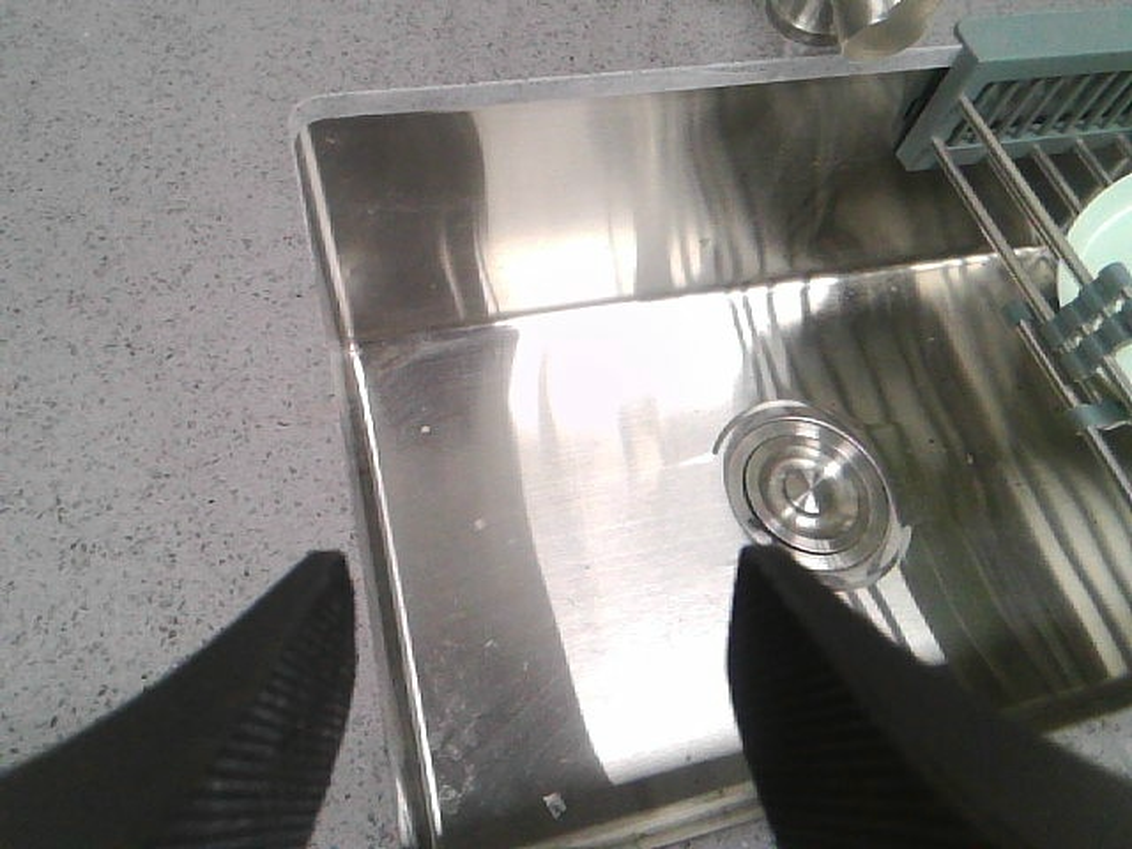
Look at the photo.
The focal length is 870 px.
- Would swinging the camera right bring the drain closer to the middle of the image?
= yes
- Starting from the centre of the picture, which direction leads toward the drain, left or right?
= right
